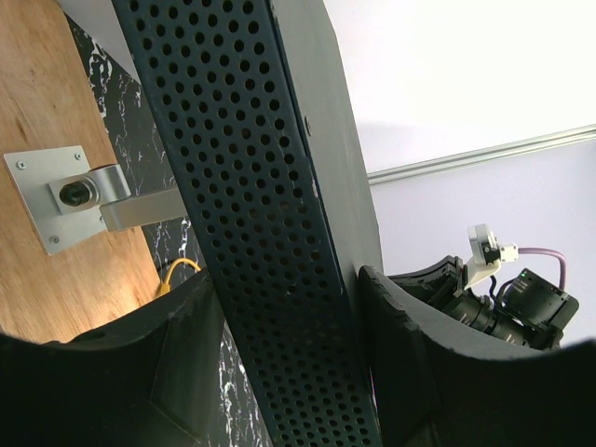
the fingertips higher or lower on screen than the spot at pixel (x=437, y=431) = higher
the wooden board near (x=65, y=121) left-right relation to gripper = left
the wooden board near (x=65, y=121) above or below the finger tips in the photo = above
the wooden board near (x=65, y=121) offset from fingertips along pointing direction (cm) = 26.8
